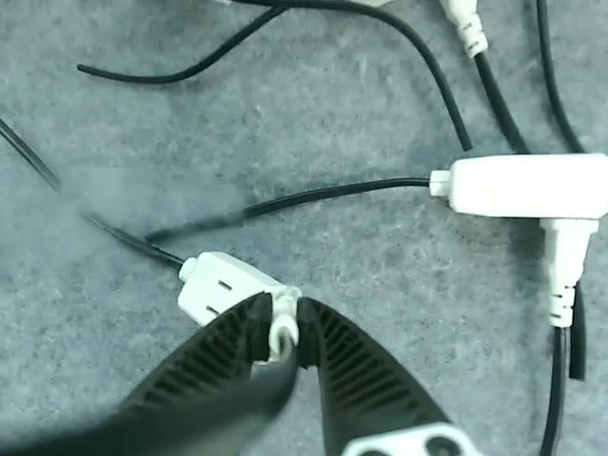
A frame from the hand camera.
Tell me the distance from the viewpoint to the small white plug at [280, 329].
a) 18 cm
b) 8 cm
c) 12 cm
c

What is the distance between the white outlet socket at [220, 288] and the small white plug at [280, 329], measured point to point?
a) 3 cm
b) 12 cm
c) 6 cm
c

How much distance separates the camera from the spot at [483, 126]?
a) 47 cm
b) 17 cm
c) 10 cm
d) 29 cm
b

